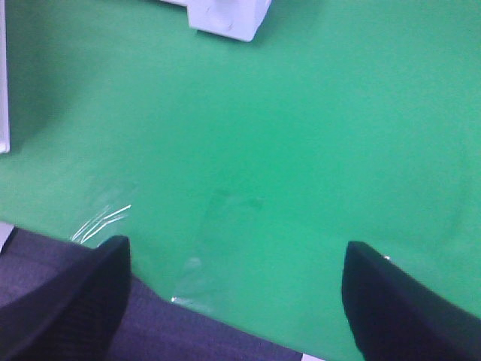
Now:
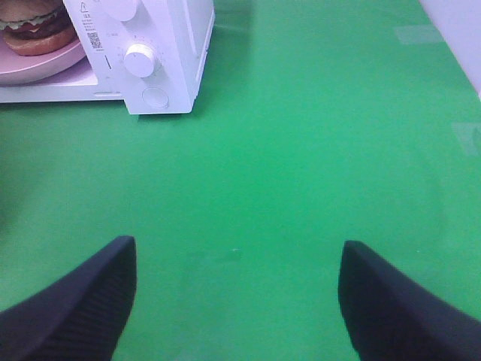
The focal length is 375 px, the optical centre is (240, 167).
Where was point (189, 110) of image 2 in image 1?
[250, 39]
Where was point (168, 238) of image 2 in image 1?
[202, 168]
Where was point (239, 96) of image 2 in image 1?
[305, 34]
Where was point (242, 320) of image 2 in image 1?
[249, 259]
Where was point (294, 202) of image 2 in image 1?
[325, 167]
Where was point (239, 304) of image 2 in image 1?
[249, 246]
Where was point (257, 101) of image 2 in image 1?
[322, 45]
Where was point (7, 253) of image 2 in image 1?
[60, 139]
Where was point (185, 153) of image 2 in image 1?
[235, 86]
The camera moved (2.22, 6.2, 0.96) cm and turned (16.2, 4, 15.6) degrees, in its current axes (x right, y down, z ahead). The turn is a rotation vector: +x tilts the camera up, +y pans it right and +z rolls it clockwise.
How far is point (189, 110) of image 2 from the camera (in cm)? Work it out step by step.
Match in image 1: (250, 39)
Lens distortion: small
With the camera's turn undone = (250, 39) rotated by (-16.2, -4, -15.6) degrees = (205, 154)
Shift in y = 154 − 110 = 44 px
Pixels from centre = 154 − 167 = -13 px
Depth = (focal length × move down − pixels from centre × move ahead) / shift = (375 × 6.2 − (-13) × 0.96) / 44 = (2325 − (-12.48)) / 44 = 2337.48 / 44 = 53.1 cm
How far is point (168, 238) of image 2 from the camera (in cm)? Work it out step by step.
Match in image 1: (202, 168)
Lens distortion: small
With the camera's turn undone = (202, 168) rotated by (-16.2, -4, -15.6) degrees = (190, 291)
Shift in y = 291 − 238 = 53 px
Pixels from centre = 291 − 167 = 124 px
Depth = (focal length × move down − pixels from centre × move ahead) / shift = (375 × 6.2 − 124 × 0.96) / 53 = (2325 − 119.04) / 53 = 2205.96 / 53 = 41.6 cm
